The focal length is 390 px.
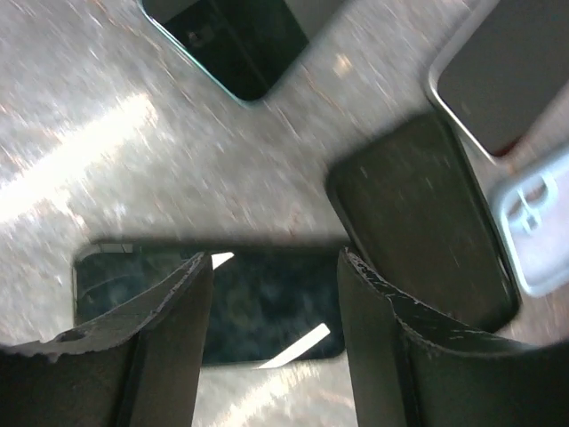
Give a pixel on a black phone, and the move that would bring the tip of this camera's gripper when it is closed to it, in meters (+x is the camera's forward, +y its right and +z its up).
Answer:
(270,308), offset (0.062, -0.004, -0.033)

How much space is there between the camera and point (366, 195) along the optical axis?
0.20m

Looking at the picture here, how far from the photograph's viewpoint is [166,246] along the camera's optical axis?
0.19 m

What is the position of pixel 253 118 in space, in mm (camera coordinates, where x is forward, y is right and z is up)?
(186, -15, 46)

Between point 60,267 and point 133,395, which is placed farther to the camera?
point 60,267

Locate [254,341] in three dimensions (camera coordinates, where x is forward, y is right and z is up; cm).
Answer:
(21.4, -1.7, -7.1)

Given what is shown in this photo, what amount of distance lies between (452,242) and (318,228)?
80mm

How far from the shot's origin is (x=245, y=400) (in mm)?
224

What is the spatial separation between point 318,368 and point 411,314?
0.522 feet

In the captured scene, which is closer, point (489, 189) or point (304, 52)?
point (304, 52)

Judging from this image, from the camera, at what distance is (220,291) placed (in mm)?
202

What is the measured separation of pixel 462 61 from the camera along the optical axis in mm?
199

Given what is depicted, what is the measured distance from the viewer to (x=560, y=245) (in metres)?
0.24

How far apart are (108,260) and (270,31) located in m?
0.13

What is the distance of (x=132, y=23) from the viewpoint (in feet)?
0.54

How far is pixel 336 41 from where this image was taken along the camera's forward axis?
185 mm

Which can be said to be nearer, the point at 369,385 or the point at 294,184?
the point at 369,385

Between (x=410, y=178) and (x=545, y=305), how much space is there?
0.14 meters
